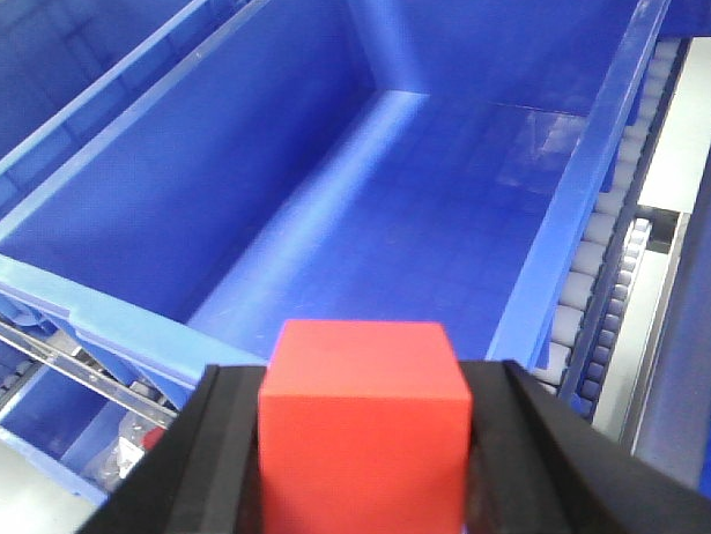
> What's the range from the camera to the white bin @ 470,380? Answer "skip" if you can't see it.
skip
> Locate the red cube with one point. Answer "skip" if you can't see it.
364,432
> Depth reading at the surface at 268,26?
21.0 inches
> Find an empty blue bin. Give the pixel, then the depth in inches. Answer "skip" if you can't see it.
416,161, 23.5 inches
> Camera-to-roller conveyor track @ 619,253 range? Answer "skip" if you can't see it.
19.0 inches
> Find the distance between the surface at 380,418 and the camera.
3.5 inches
